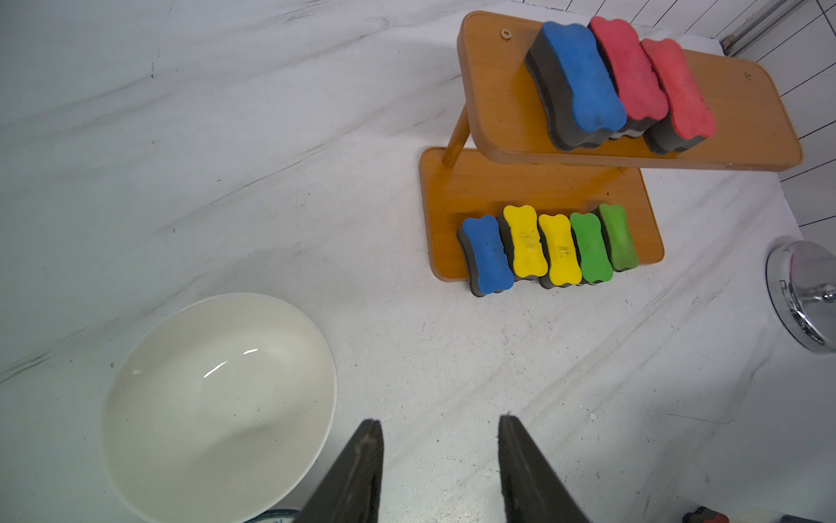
Operator: If the gripper were to line up with the white bowl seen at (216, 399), would it shift left or right?
Robot: Left
Operator: Forward distance along the approach axis, fingertips to the white bowl?
Robot: 0.090 m
